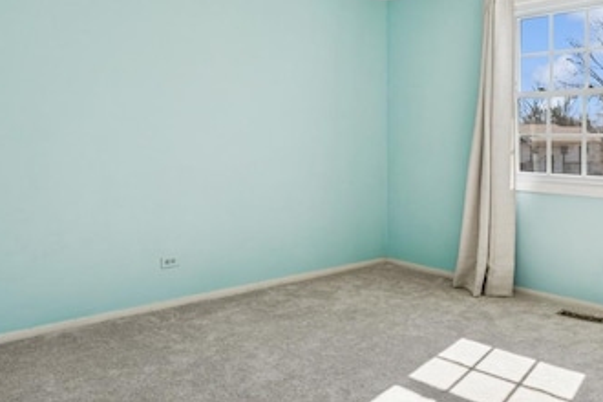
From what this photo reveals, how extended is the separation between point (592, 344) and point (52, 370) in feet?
9.90

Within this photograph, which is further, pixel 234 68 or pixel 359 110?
pixel 359 110

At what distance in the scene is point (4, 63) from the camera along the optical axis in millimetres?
3472

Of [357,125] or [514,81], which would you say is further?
[357,125]

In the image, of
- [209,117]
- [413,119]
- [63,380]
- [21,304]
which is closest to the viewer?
[63,380]

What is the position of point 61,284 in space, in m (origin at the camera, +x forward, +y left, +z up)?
(3.79, 1.49, -0.51)

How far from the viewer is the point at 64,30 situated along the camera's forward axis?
3.65 meters

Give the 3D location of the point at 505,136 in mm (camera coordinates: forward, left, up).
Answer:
(4242, -1590, 508)

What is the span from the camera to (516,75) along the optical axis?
4266 mm

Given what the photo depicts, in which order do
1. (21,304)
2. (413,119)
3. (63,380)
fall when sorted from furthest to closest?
1. (413,119)
2. (21,304)
3. (63,380)

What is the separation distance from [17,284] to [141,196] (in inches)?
35.6

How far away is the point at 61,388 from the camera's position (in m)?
2.96

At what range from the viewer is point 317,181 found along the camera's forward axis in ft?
16.3

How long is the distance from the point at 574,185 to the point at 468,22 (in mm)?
1615

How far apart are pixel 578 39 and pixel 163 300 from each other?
3592 mm

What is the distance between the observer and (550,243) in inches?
164

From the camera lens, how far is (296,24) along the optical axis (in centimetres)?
471

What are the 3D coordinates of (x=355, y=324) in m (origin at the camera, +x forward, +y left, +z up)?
(3.76, -0.37, -0.79)

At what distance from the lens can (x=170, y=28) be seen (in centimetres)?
407

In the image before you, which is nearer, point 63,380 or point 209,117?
point 63,380

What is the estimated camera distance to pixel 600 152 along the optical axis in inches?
154

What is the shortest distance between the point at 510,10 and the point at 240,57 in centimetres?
215

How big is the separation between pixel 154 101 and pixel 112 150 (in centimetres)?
45
